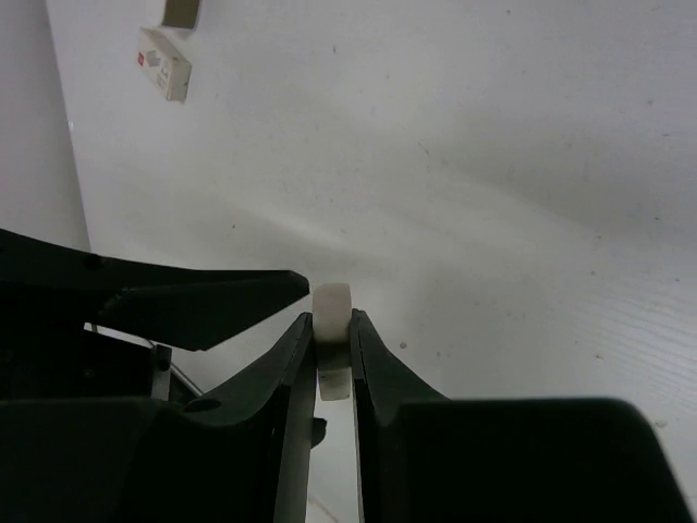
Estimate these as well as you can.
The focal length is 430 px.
**I want to know how far the small white eraser block at pixel (332, 302) is from the camera.**
13.5 cm

**depth of point (304, 355)**
10.3 cm

**farther from camera: point (174, 71) or point (284, 280)?**
Point (174, 71)

**Which one is closer up, point (260, 157) or point (375, 43)?**
Point (375, 43)

**Say how far the small white eraser block at pixel (332, 302) is from point (304, 355).**
3.3 cm

**Kindly provide the distance between point (260, 157) and point (284, 280).**
15.9 cm

